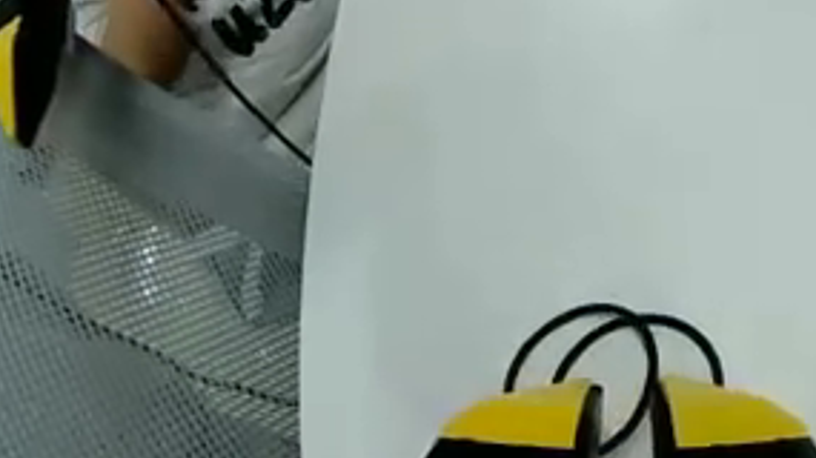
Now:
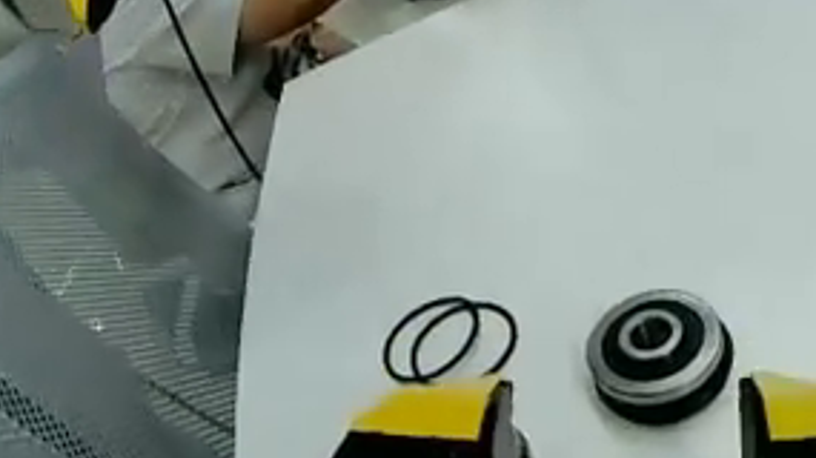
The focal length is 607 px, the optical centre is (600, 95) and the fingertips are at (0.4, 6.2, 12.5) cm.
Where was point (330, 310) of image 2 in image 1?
[402, 284]
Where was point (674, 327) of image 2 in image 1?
out of view
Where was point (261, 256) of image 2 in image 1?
[317, 203]
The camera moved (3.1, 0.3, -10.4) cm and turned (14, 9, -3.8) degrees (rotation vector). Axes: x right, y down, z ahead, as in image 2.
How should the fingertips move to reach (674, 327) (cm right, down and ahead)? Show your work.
In image 1: out of view, so can't triangulate
Depth by eye ≈ 16.7 cm
Right of the camera ≈ 2.1 cm
Down from the camera ≈ 6.8 cm
Offset = (right, down, depth) - fingertips = (2.1, 6.8, 16.7) - (0.4, 6.2, 12.5) = (1.7, 0.6, 4.2) cm
Is that point where the fingertips would close? no
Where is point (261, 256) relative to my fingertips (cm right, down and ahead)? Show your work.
In image 1: (317, 203)
Lens distortion: too large to triangulate
Depth by eye ≈ 29.9 cm
Right of the camera ≈ -19.3 cm
Down from the camera ≈ 9.2 cm
Offset = (right, down, depth) - fingertips = (-19.3, 9.2, 29.9) - (0.4, 6.2, 12.5) = (-19.7, 3.0, 17.4) cm
Is that point where the fingertips would close? no
